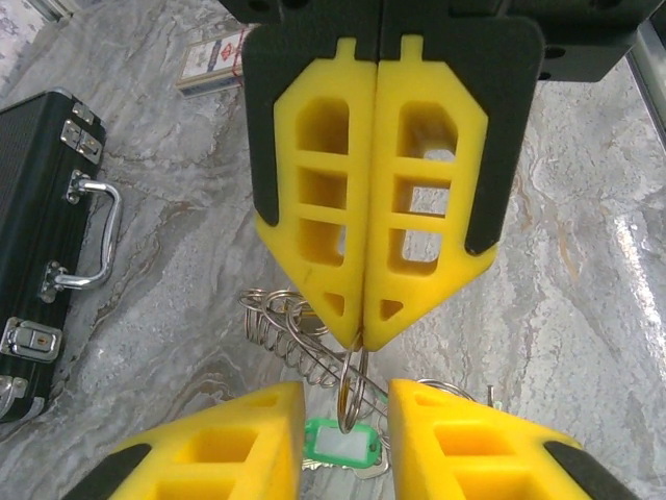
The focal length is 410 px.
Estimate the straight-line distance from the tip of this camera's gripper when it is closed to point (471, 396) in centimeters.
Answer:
14.9

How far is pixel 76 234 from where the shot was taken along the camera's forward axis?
1.198ft

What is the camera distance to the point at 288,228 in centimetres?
8.6

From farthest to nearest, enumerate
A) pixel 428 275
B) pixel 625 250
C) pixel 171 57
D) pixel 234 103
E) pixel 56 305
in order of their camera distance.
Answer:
pixel 171 57 → pixel 234 103 → pixel 56 305 → pixel 625 250 → pixel 428 275

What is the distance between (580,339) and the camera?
0.694 ft

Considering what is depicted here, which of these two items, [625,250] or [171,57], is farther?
[171,57]

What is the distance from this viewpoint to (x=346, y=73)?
0.233 feet

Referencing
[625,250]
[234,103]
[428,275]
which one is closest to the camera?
[428,275]

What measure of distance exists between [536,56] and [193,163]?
13.89 inches

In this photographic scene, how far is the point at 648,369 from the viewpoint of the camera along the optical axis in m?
0.196

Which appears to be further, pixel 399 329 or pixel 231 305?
pixel 231 305

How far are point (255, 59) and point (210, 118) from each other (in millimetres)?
346

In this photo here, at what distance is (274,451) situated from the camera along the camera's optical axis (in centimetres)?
6.4

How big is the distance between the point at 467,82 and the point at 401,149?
0.016 m

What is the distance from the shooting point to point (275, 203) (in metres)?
0.085

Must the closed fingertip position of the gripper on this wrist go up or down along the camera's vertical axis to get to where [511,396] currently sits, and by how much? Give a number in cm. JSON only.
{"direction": "down", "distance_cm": 4.1}

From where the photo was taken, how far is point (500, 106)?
0.217 ft

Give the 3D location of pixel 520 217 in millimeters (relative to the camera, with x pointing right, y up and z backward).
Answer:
(112, 21, -249)

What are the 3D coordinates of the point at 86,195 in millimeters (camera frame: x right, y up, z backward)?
(-239, 53, -384)

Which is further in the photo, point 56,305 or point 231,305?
point 56,305

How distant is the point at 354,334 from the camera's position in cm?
9.2

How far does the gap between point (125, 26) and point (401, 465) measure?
0.635 m

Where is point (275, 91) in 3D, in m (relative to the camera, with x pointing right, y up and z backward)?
(-0.012, 0.030, -0.076)

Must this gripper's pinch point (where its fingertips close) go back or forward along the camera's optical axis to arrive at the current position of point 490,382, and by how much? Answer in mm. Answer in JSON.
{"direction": "forward", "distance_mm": 124}

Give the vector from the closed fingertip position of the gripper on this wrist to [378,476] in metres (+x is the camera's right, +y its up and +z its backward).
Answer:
(0.020, -0.085, -0.123)

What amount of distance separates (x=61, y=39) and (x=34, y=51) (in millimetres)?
53

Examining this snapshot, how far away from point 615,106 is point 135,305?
1.215ft
